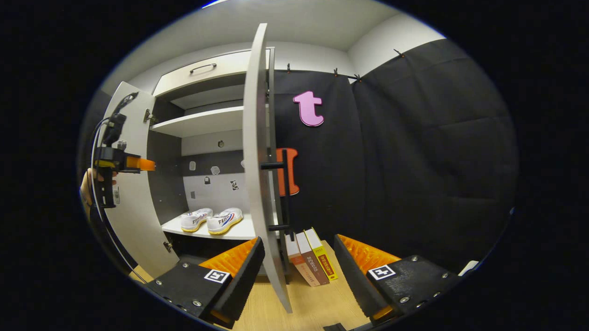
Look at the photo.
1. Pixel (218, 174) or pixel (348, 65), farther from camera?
Pixel (348, 65).
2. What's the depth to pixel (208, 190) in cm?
62.0cm.
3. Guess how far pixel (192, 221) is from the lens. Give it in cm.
38.8cm.
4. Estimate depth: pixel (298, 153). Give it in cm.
79.5cm.
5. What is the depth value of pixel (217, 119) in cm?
44.7cm.
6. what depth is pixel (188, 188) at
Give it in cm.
60.1cm.
